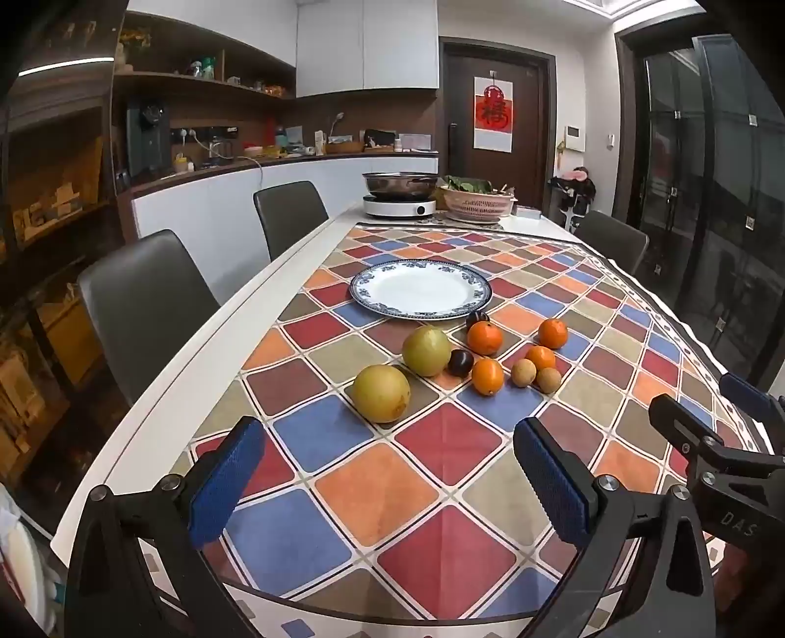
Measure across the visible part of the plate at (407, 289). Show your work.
Real span ≈ 21.5 cm
Opposite edges: (350, 289), (490, 289)
Apparent span = 490 − 350 = 140 px
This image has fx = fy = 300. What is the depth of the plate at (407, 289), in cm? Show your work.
Distance from the camera = focal length × real span / apparent span = 300 × 21.5 / 140 = 46.1 cm
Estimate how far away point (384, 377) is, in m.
0.239
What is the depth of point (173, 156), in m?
1.016
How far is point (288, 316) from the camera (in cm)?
40.5
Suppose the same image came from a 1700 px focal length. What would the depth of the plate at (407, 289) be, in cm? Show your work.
Distance from the camera = focal length × real span / apparent span = 1700 × 21.5 / 140 = 261.1 cm
